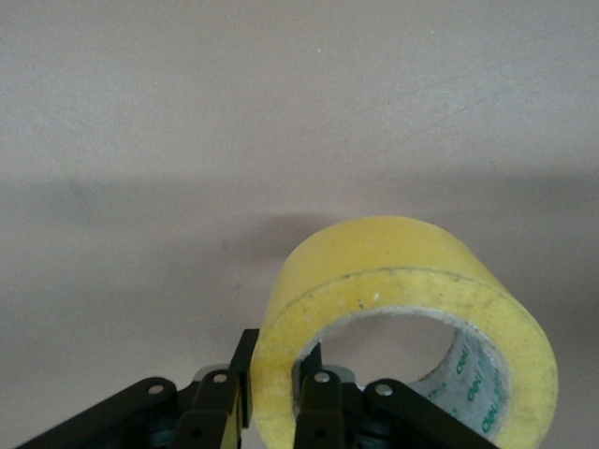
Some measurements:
Guess how far the spot at pixel (222, 347) is from the lens. 261 mm
Guess how far the spot at pixel (490, 175) is from the lens. 240 mm
Guess how far the spot at pixel (452, 100) is from the lens. 230 mm
Guess how far the spot at pixel (20, 253) is from the lens. 243 mm
Guess how far the spot at pixel (454, 77) is from the lens. 227 mm
Guess how far the spot at pixel (575, 286) is from the lens. 259 mm
The spot at pixel (575, 286) to the spot at pixel (20, 253), how far? 389 mm
